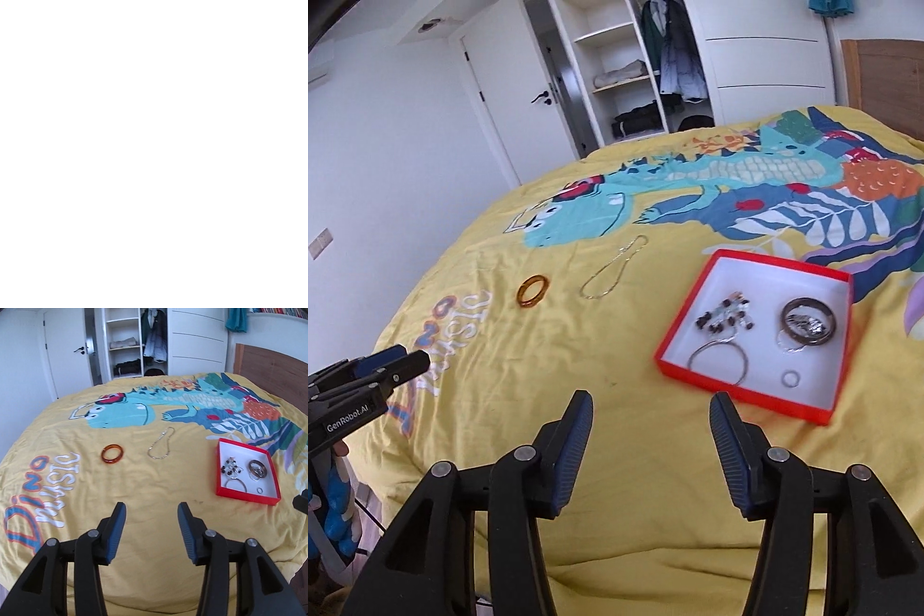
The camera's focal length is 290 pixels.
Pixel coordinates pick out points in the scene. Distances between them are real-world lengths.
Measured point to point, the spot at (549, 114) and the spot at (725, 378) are 206.8 cm apart.
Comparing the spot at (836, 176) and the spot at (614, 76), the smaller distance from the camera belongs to the spot at (836, 176).
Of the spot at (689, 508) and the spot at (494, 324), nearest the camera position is the spot at (689, 508).
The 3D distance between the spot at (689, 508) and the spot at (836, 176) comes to 75.5 cm.
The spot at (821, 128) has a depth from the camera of 65.7 cm.
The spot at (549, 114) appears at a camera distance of 167.6 cm.
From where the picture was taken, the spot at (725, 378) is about 30.6 cm away.
